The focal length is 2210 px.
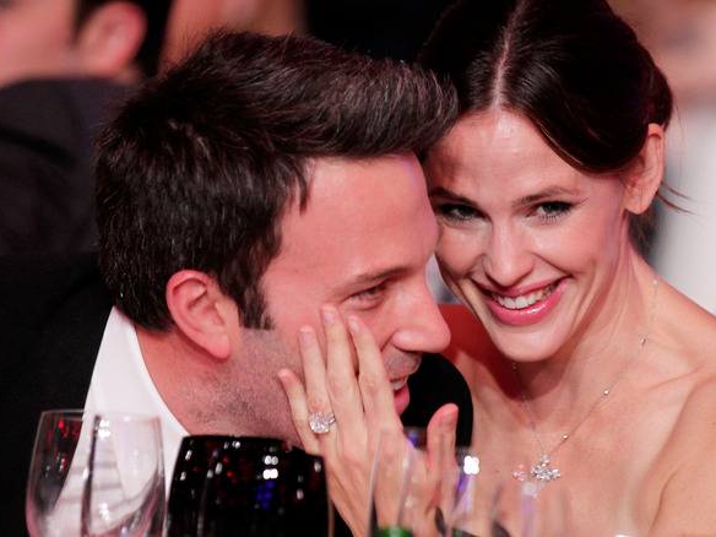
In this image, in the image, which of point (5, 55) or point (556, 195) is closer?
point (556, 195)

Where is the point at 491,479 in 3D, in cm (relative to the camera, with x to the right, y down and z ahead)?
(14, 23, 239)

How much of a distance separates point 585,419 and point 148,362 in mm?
1152

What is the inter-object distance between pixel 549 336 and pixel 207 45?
0.95 meters

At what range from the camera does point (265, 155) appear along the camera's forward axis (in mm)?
3794

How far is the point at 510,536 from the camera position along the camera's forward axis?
2.33m

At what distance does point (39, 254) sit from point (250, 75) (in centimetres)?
83

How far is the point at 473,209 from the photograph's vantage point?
14.1 feet

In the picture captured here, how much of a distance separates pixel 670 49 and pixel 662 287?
4.04m

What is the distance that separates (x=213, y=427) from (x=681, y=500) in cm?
89

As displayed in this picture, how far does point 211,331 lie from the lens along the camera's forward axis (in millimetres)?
4025

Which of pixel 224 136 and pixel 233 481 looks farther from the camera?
pixel 224 136

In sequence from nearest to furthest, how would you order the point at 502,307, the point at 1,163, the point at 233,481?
the point at 233,481, the point at 502,307, the point at 1,163

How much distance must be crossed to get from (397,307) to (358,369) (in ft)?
0.46

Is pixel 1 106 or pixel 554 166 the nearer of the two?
pixel 554 166

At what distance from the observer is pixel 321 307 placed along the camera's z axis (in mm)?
3903

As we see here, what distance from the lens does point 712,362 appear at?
441cm

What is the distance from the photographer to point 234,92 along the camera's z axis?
12.7ft

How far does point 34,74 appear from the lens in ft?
30.4

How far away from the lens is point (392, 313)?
13.1 ft

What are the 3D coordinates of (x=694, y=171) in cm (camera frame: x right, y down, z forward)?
(136, -39, 894)

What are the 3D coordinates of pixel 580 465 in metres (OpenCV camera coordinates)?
(0.49, 0.43, 4.87)

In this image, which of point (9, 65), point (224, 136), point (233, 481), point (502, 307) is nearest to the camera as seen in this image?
point (233, 481)
